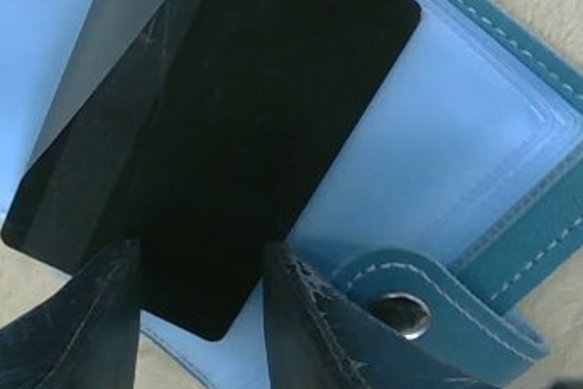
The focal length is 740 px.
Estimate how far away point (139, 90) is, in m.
0.144
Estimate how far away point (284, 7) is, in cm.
13.2
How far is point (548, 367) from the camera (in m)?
0.145
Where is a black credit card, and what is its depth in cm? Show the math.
Position in the image: (240, 41)
Edge pixels: (73, 53), (325, 173)
Apparent span = √((325 - 73)² + (173 - 53)²) = 279 px
Real span ≈ 5.5 cm
Depth = focal length × real span / apparent span = 740 × 5.5 / 279 = 14.6 cm
